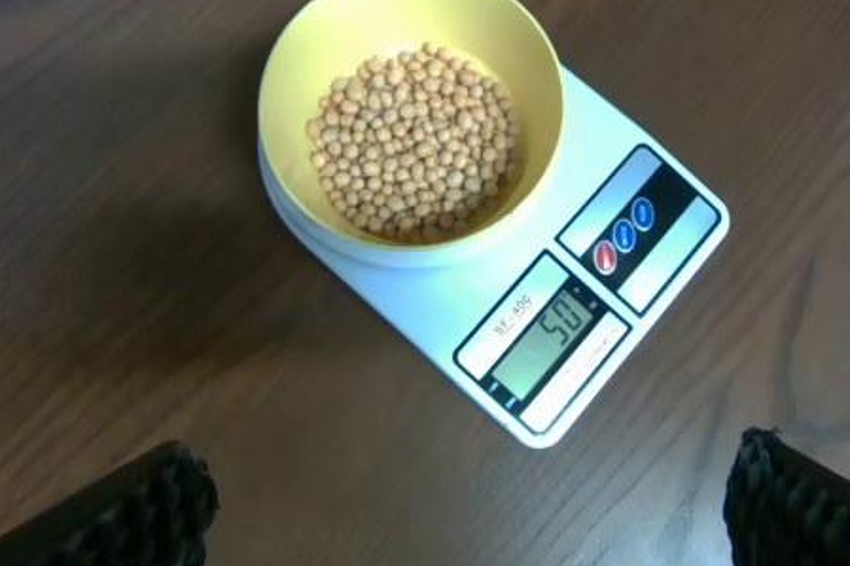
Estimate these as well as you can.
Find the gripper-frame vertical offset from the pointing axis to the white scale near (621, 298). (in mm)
Down: 72 mm.

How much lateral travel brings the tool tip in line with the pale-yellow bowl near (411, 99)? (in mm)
Left: 28 mm.

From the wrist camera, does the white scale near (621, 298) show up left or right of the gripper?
Right.

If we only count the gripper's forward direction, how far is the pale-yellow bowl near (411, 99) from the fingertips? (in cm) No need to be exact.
21 cm.

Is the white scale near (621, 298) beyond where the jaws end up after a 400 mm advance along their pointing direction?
Nope.

